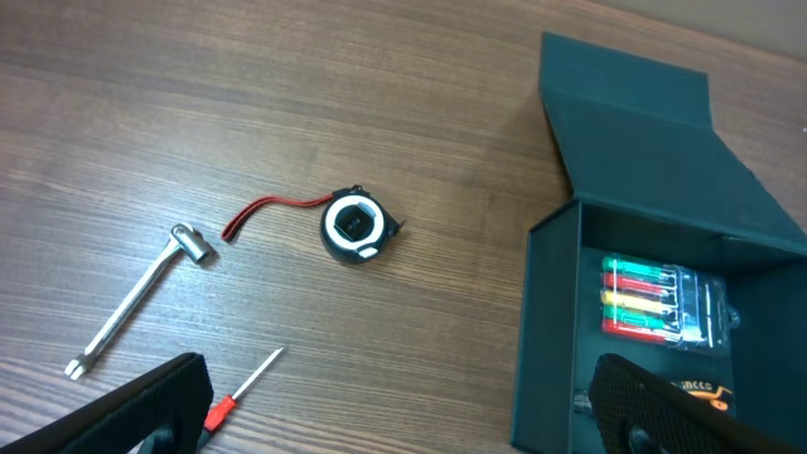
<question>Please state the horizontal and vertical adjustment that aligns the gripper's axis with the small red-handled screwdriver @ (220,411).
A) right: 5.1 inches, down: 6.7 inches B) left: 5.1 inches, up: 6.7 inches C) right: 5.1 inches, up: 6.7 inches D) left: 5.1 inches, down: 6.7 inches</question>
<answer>D</answer>
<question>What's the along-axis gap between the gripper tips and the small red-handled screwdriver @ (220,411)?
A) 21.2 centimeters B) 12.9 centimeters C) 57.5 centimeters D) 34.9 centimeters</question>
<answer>B</answer>
